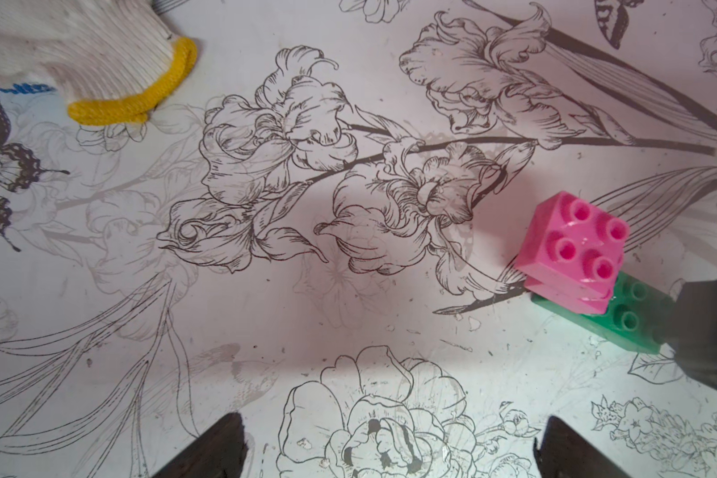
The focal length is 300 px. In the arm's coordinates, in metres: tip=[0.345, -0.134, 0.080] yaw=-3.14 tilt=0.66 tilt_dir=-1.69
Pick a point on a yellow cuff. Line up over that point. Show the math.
Yellow cuff: pixel (123, 110)
Going straight down, the gripper lands at: (382, 386)
Gap right in the image ≈ -0.140 m
Gap up in the image ≈ 0.135 m
Image right, in the arm's axes = (cos(yaw), sin(yaw)) = (cos(-3.14), sin(-3.14)) = (-1.000, -0.002)
Image up, in the arm's axes = (-sin(yaw), cos(yaw)) = (0.002, -1.000)
Move = gap right × image right + gap up × image up = -0.140 × (-1.000, -0.002) + 0.135 × (0.002, -1.000) = (0.140, -0.135) m
New position = tip + move = (0.345, -0.134) + (0.140, -0.135) = (0.485, -0.269) m
Distance to move = √(0.140² + (-0.135)²) = 0.194 m
Already lined up (within 0.02 m)? 0.194 ≥ 0.02, so no
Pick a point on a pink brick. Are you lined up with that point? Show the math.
Pink brick: pixel (581, 306)
Going straight down, the gripper lands at: (382, 386)
Gap right in the image ≈ 0.090 m
Gap up in the image ≈ 0.039 m
Image right, in the arm's axes = (cos(yaw), sin(yaw)) = (cos(-3.14), sin(-3.14)) = (-1.000, -0.002)
Image up, in the arm's axes = (-sin(yaw), cos(yaw)) = (0.002, -1.000)
Move = gap right × image right + gap up × image up = 0.090 × (-1.000, -0.002) + 0.039 × (0.002, -1.000) = (-0.090, -0.039) m
New position = tip + move = (0.345, -0.134) + (-0.090, -0.039) = (0.255, -0.173) m
Distance to move = √((-0.090)² + (-0.039)²) = 0.098 m
Lined up (within 0.02 m)? 0.098 ≥ 0.02, so no
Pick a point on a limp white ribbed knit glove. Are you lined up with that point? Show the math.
Limp white ribbed knit glove: pixel (99, 49)
Going straight down, the gripper lands at: (382, 386)
Gap right in the image ≈ -0.159 m
Gap up in the image ≈ 0.171 m
Image right, in the arm's axes = (cos(yaw), sin(yaw)) = (cos(-3.14), sin(-3.14)) = (-1.000, -0.002)
Image up, in the arm's axes = (-sin(yaw), cos(yaw)) = (0.002, -1.000)
Move = gap right × image right + gap up × image up = -0.159 × (-1.000, -0.002) + 0.171 × (0.002, -1.000) = (0.159, -0.171) m
New position = tip + move = (0.345, -0.134) + (0.159, -0.171) = (0.504, -0.305) m
Distance to move = √(0.159² + (-0.171)²) = 0.233 m
Lined up (within 0.02 m)? 0.233 ≥ 0.02, so no
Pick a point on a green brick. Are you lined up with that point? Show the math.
Green brick: pixel (632, 322)
Going straight down, the gripper lands at: (382, 386)
Gap right in the image ≈ 0.129 m
Gap up in the image ≈ 0.032 m
Image right, in the arm's axes = (cos(yaw), sin(yaw)) = (cos(-3.14), sin(-3.14)) = (-1.000, -0.002)
Image up, in the arm's axes = (-sin(yaw), cos(yaw)) = (0.002, -1.000)
Move = gap right × image right + gap up × image up = 0.129 × (-1.000, -0.002) + 0.032 × (0.002, -1.000) = (-0.129, -0.032) m
New position = tip + move = (0.345, -0.134) + (-0.129, -0.032) = (0.216, -0.166) m
Distance to move = √((-0.129)² + (-0.032)²) = 0.133 m
Lined up (within 0.02 m)? 0.133 ≥ 0.02, so no
